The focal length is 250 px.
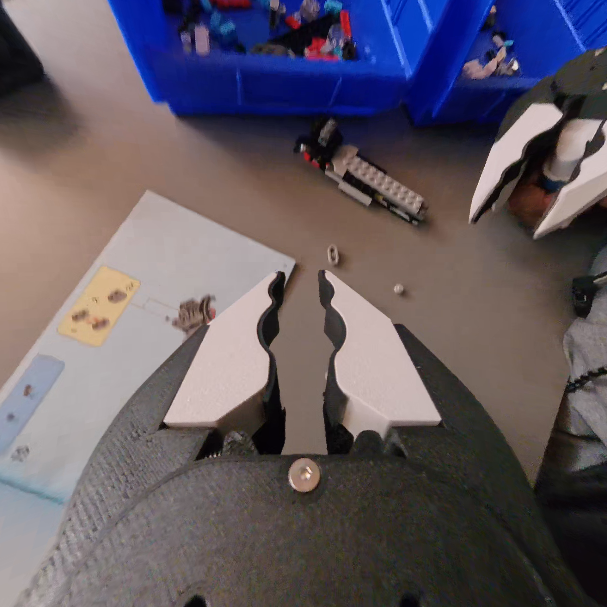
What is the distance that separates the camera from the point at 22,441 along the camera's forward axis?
0.487ft

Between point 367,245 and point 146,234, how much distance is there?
177mm

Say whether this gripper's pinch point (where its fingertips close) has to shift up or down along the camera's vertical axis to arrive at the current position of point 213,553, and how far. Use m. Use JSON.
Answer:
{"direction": "down", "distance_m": 0.057}

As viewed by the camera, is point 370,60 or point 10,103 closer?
point 10,103

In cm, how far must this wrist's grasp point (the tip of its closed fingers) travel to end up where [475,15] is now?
22.1

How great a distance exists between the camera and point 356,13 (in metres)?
0.256

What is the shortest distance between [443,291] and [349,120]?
19.0 cm

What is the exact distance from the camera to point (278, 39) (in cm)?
24.3

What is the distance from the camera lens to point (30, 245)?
17.3 cm

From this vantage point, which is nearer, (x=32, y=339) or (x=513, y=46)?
(x=32, y=339)

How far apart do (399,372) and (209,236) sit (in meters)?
0.174

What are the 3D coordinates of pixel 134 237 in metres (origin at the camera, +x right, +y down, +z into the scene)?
(-0.124, -0.048, 0.187)

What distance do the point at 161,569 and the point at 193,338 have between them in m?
0.060

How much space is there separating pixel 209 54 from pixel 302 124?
9.2 cm

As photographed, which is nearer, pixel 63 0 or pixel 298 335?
pixel 298 335

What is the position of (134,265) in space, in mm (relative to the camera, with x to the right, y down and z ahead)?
(-121, -28, 183)

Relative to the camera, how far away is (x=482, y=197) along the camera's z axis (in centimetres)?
18.2

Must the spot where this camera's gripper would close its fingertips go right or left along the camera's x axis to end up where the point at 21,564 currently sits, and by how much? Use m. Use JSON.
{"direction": "left", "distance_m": 0.151}

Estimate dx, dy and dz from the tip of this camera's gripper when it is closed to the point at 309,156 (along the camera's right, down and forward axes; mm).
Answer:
(5, -114, 72)

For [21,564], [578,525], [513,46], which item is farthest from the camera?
[513,46]

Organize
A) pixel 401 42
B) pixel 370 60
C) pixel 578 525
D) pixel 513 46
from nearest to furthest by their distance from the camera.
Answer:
1. pixel 578 525
2. pixel 401 42
3. pixel 370 60
4. pixel 513 46

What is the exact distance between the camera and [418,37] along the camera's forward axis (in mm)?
193

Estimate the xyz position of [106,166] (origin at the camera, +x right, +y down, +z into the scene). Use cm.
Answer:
(-15.1, -10.5, 19.5)

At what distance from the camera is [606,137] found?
157 millimetres

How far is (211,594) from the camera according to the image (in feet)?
0.123

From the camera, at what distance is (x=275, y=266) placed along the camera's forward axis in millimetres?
203

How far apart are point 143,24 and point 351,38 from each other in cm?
20.2
